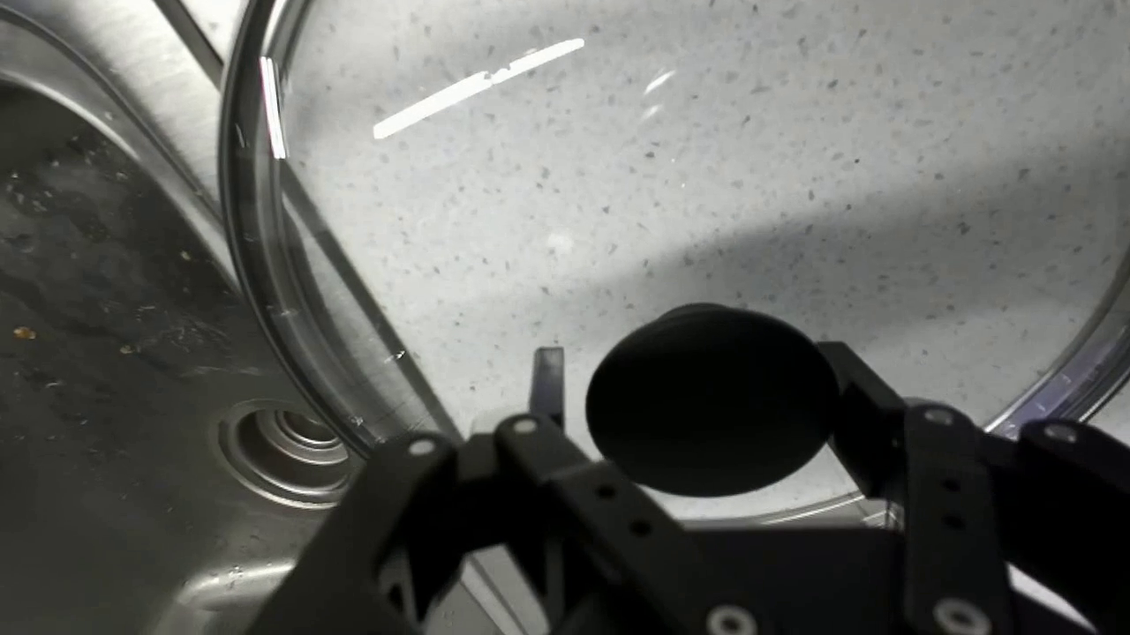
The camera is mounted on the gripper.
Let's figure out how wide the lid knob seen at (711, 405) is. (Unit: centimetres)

5.8 centimetres or so.

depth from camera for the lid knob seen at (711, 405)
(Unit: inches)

Approximately 5.9 inches.

